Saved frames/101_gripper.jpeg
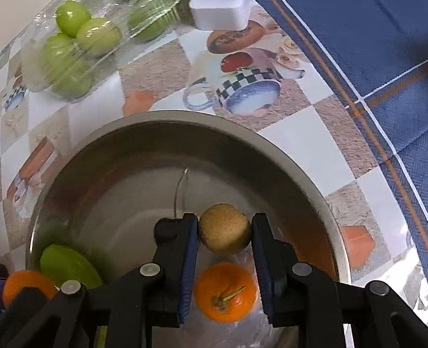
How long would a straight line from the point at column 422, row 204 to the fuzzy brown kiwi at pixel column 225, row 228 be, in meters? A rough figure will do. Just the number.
0.14

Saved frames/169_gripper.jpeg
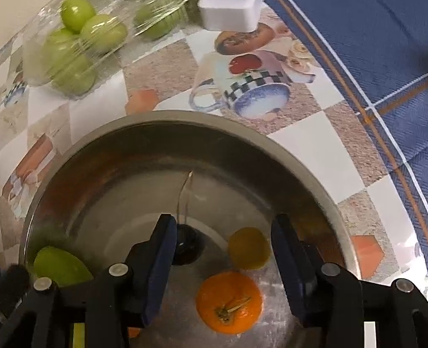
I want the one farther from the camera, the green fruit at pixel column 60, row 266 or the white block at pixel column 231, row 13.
white block

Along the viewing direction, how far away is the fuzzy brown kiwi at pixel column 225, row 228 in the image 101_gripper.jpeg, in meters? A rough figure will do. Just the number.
0.11

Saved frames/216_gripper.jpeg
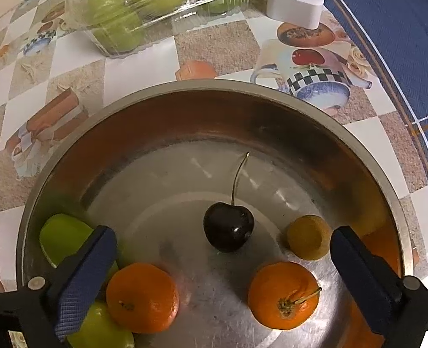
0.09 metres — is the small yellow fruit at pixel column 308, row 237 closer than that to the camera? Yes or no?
No.

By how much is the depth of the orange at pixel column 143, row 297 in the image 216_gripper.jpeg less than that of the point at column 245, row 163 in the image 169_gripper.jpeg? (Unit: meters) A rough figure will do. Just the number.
0.04

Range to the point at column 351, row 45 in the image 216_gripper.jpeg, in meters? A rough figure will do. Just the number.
0.18

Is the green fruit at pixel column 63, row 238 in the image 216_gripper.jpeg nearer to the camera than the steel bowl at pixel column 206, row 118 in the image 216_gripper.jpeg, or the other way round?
green fruit

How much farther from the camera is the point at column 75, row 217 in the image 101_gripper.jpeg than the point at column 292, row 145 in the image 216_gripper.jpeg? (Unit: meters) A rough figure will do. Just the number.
0.04

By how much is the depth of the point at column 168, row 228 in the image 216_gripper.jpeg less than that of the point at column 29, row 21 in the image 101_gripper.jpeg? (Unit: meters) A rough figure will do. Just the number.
0.16

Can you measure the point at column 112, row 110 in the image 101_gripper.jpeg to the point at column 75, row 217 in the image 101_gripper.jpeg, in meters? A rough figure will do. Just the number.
0.10

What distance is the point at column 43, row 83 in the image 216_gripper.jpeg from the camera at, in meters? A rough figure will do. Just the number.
0.20

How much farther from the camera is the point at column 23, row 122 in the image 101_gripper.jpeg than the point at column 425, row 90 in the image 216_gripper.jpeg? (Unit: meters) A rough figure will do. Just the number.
0.09

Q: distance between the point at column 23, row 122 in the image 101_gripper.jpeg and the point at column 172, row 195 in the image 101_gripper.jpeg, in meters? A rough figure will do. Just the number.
0.22

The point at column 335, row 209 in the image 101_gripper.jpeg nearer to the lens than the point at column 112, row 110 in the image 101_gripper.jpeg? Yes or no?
Yes.

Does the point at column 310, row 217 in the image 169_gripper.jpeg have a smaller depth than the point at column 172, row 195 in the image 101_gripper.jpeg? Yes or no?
Yes.

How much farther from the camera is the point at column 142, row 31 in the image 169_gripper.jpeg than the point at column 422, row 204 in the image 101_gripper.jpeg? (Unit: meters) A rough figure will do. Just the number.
0.05

